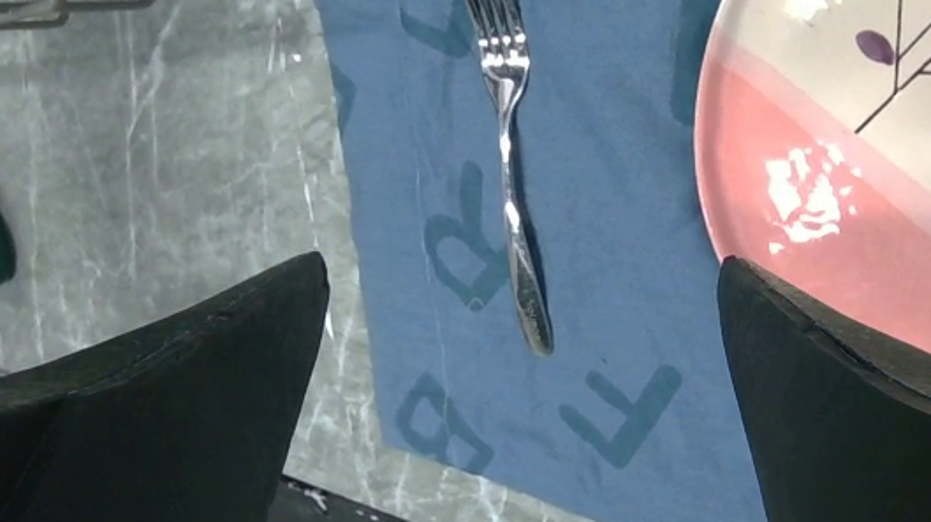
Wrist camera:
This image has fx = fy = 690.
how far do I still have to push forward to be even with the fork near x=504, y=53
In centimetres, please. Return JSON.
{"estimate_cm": 13.3}
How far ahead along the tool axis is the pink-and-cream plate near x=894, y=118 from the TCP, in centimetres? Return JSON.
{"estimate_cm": 6.6}
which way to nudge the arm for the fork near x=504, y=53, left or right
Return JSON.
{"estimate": "left"}
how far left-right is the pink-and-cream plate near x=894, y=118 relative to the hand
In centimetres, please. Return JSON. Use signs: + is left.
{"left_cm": -10.9}
